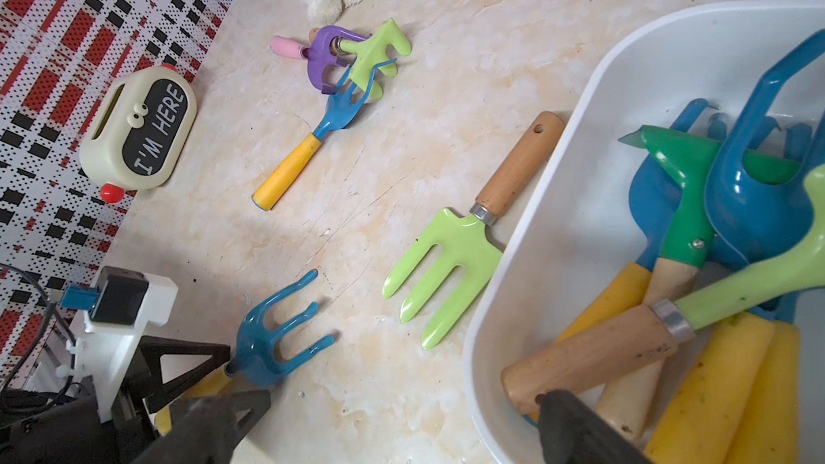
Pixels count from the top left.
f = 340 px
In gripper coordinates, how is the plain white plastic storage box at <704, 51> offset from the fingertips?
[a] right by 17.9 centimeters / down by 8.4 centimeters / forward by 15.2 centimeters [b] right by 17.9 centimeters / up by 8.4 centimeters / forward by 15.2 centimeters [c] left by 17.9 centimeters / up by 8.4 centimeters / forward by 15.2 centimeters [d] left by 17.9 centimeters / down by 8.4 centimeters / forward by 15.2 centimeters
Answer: b
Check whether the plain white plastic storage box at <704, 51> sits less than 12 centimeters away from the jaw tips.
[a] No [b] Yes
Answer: a
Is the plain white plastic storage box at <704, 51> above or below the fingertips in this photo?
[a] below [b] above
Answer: b
